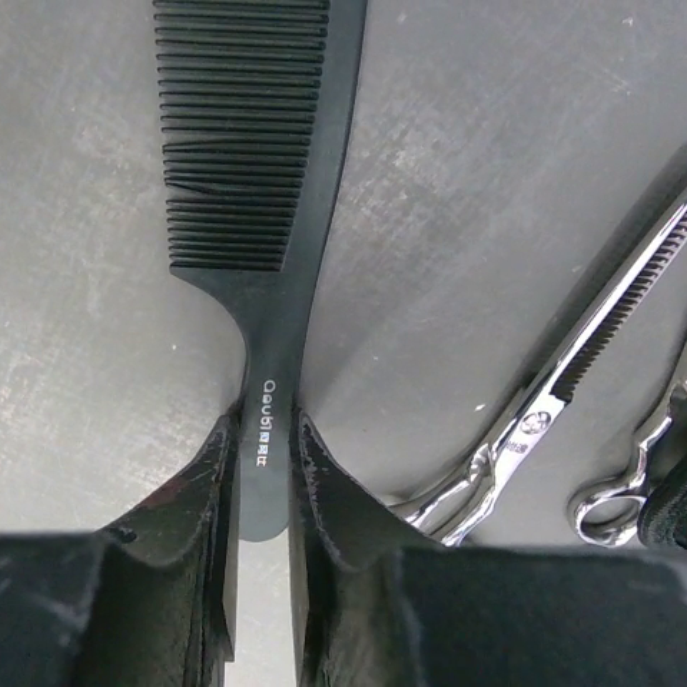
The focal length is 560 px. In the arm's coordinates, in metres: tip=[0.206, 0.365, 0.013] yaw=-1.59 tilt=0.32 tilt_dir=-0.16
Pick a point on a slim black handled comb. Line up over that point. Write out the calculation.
Slim black handled comb: at (258, 75)
Where the gripper would land: (267, 424)
Error right in the picture ≈ -0.003 m
Error up in the picture ≈ 0.085 m
Picture right, in the arm's axes = (cos(yaw), sin(yaw)) = (cos(-1.59), sin(-1.59)) = (-0.019, -1.000)
Picture up, in the arm's axes = (-sin(yaw), cos(yaw)) = (1.000, -0.019)
Move = error right × picture right + error up × picture up = -0.003 × (-0.019, -1.000) + 0.085 × (1.000, -0.019) = (0.085, 0.001) m
Target = tip + move = (0.206, 0.365) + (0.085, 0.001) = (0.291, 0.366) m
Distance to move = √(0.085² + 0.001²) = 0.085 m
Lined up to begin with (within 0.02 m)? 0.085 ≥ 0.02, so no
